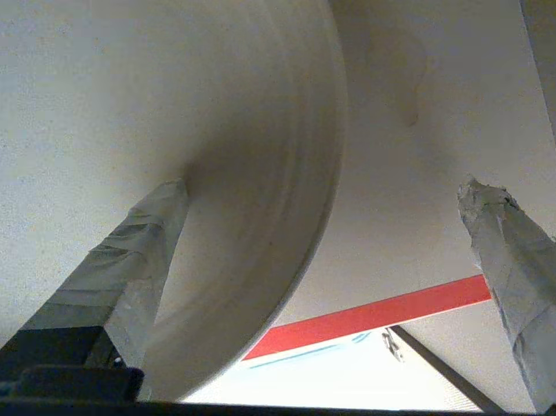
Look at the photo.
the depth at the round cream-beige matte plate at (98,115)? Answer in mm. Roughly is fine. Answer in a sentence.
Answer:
It's roughly 144 mm from the lens.
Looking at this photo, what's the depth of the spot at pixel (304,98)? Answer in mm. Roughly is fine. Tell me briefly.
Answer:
Looks like 133 mm.
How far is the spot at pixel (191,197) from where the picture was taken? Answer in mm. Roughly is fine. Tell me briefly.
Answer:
About 144 mm.
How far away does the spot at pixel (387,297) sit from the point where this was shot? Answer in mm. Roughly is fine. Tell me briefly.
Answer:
Close to 143 mm.
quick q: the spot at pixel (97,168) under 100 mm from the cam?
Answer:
no
